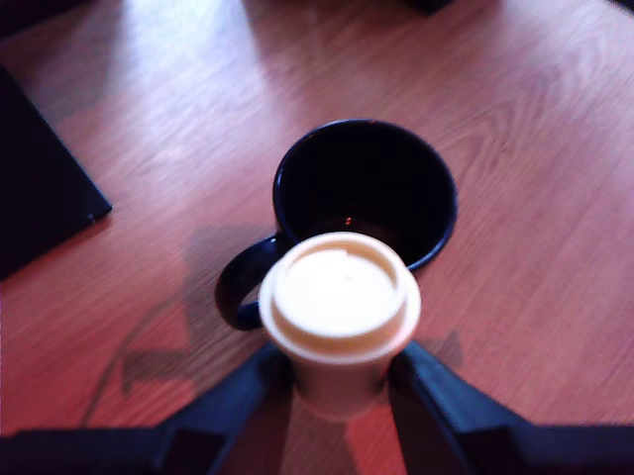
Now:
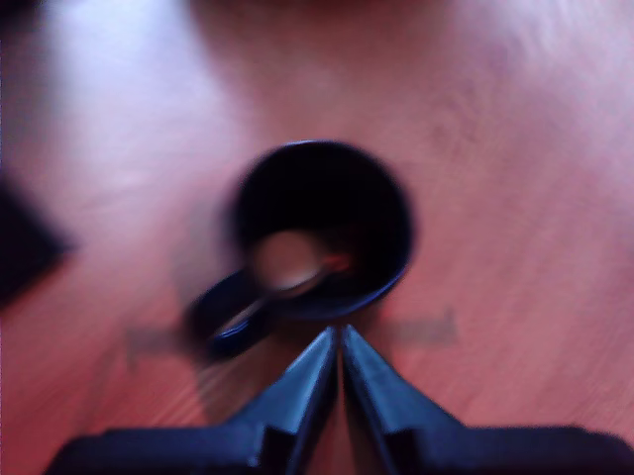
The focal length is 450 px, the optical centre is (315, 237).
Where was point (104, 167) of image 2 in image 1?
[148, 139]
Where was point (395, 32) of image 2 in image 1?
[438, 45]
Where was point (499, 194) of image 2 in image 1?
[528, 204]
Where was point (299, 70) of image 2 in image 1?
[343, 70]
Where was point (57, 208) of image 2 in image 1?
[100, 171]
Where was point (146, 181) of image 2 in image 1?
[186, 155]
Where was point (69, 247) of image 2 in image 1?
[107, 208]
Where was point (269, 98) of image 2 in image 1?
[312, 92]
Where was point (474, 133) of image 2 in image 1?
[507, 145]
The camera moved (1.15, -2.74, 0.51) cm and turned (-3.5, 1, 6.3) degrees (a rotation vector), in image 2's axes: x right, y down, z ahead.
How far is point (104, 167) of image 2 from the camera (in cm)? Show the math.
Match in image 1: (148, 139)
Lens distortion: small
Without the rotation = (148, 139) rotated by (3.5, -1, -6.3) degrees = (125, 129)
Parallax in y = 129 - 167 = -38 px
Pixels from centre = 129 - 237 = -108 px
Depth = (focal length × move down - pixels from centre × move ahead) / parallax = (450 × (-2.74) - (-108) × 0.51) / (-38) = (-1233 - (-55.08)) / (-38) = -1177.92 / (-38) = 31.0 cm
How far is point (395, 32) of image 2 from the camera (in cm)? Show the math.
Match in image 1: (438, 45)
Lens distortion: small
Without the rotation = (438, 45) rotated by (3.5, -1, -6.3) degrees = (409, 0)
Parallax in y = 0 - 32 = -32 px
Pixels from centre = 0 - 237 = -237 px
Depth = (focal length × move down - pixels from centre × move ahead) / parallax = (450 × (-2.74) - (-237) × 0.51) / (-32) = (-1233 - (-120.87)) / (-32) = -1112.13 / (-32) = 34.8 cm
